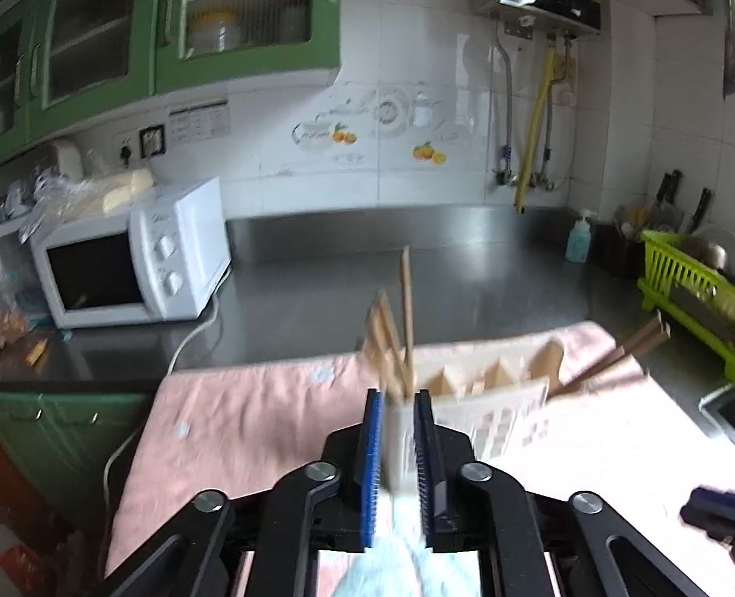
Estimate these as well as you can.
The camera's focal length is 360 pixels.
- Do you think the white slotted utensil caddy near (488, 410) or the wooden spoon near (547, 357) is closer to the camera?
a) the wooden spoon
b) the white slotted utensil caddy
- b)
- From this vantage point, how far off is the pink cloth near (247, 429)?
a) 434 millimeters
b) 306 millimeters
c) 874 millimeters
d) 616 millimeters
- a)
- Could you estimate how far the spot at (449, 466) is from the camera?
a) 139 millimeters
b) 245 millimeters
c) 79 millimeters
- c)
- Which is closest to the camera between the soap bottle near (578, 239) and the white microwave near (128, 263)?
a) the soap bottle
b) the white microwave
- b)
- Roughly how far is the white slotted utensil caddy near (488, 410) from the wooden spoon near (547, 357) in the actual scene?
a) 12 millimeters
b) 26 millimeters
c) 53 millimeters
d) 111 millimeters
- d)
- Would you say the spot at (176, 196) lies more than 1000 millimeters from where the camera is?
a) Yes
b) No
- b)
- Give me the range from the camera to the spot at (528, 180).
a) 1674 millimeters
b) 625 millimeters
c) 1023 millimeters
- c)
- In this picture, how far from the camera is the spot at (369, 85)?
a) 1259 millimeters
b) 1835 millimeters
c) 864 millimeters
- c)
